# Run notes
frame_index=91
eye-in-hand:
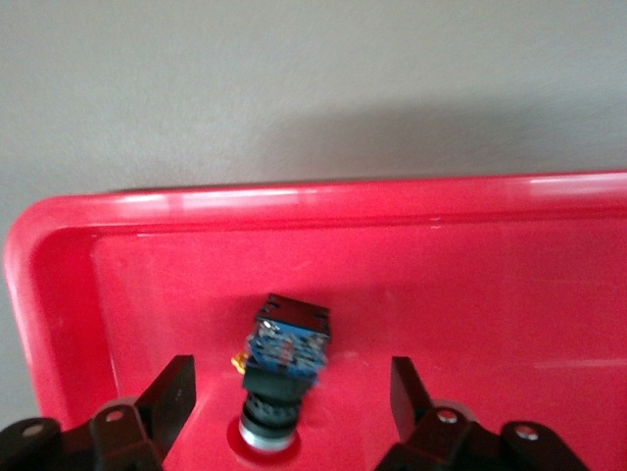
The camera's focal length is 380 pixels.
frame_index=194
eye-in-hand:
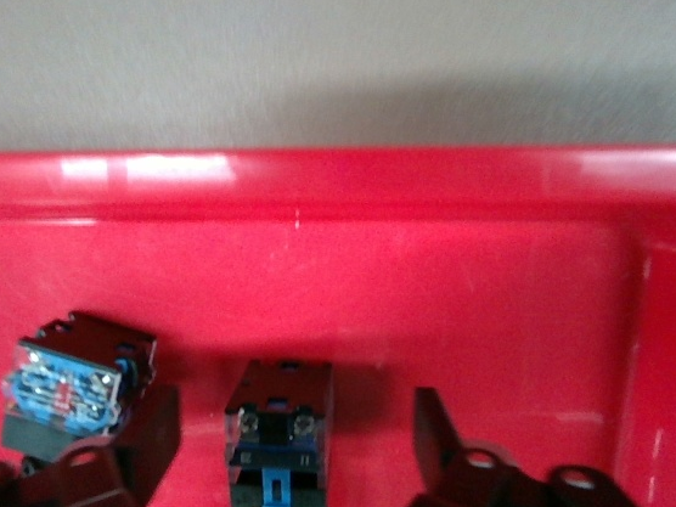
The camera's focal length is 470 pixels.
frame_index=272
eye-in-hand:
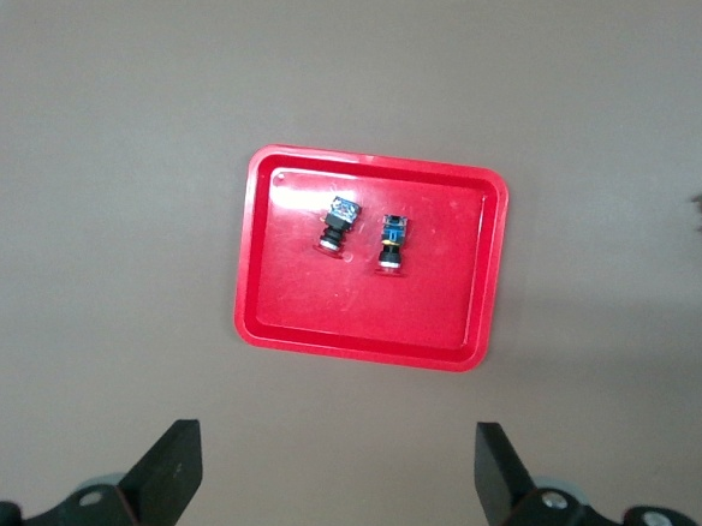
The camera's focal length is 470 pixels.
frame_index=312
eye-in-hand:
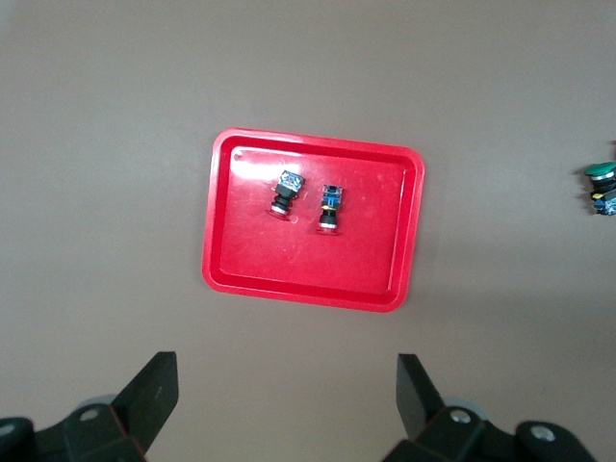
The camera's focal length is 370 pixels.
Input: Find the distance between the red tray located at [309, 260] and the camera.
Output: 24.6 in.
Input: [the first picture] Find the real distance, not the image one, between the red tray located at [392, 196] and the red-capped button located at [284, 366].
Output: 3.5 in.
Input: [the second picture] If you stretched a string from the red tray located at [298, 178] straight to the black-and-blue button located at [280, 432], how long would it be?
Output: 2.8 in.
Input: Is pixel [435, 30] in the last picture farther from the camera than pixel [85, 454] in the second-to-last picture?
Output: No.
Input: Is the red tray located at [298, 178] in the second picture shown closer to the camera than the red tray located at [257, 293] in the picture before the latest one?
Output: Yes.
